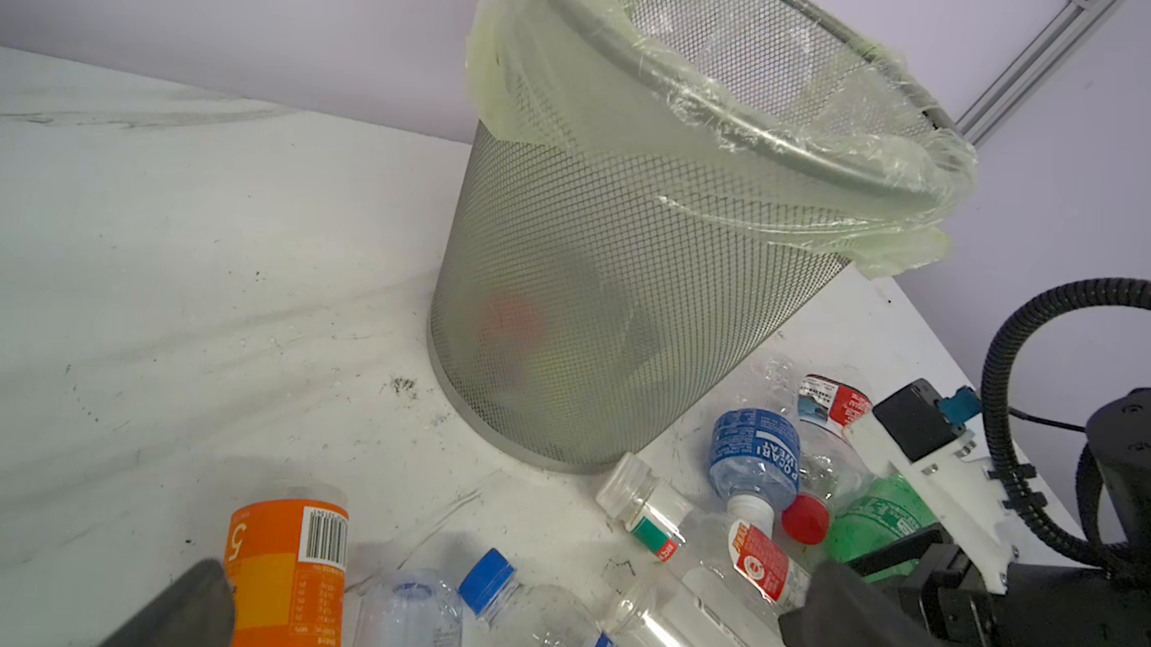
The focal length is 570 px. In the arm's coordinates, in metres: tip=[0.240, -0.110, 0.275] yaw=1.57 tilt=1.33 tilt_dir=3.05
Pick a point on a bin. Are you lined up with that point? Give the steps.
Bin: at (605, 265)
Spot straight below the gripper: below the image
Offset right in the image ≈ 0.073 m
Offset up in the image ≈ 0.186 m
Image right, in the arm's axes = (cos(yaw), sin(yaw)) = (cos(1.57), sin(1.57)) = (0.001, 1.000)
Image up, in the arm's axes = (-sin(yaw), cos(yaw)) = (-1.000, 0.001)
Move = offset right * image right + offset up * image up = 0.073 * (0.001, 1.000) + 0.186 * (-1.000, 0.001) = (-0.186, 0.073) m
New position = tip + move = (0.240, -0.110) + (-0.186, 0.073) = (0.054, -0.037) m
Distance to move = sqrt((-0.186)^2 + 0.073^2) = 0.200 m
Lined up (within 0.02 m)? 0.200 >= 0.02, so no
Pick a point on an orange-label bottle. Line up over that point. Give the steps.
Orange-label bottle: at (280, 606)
Spot straight below the gripper: below the image
Offset right in the image ≈ -0.043 m
Offset up in the image ≈ 0.060 m
Image right, in the arm's axes = (cos(yaw), sin(yaw)) = (cos(1.57), sin(1.57)) = (0.001, 1.000)
Image up, in the arm's axes = (-sin(yaw), cos(yaw)) = (-1.000, 0.001)
Move = offset right * image right + offset up * image up = -0.043 * (0.001, 1.000) + 0.060 * (-1.000, 0.001) = (-0.060, -0.043) m
New position = tip + move = (0.240, -0.110) + (-0.060, -0.043) = (0.180, -0.153) m
Distance to move = sqrt((-0.060)^2 + (-0.043)^2) = 0.074 m
Lined up before moving (within 0.02 m)? 0.074 >= 0.02, so no
